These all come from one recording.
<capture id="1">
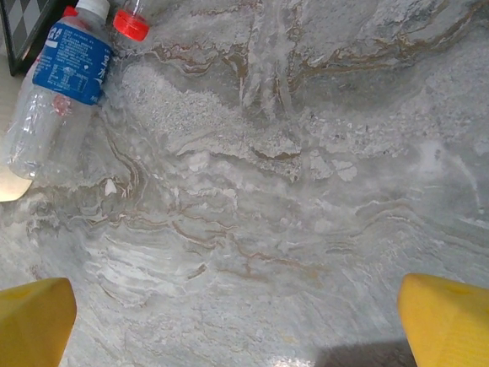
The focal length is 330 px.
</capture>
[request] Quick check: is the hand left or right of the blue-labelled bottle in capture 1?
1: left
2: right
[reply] 2
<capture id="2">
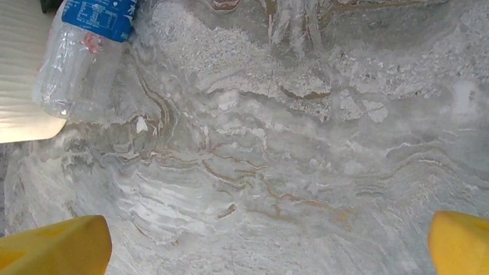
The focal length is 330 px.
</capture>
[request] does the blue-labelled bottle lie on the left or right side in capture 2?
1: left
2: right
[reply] 1
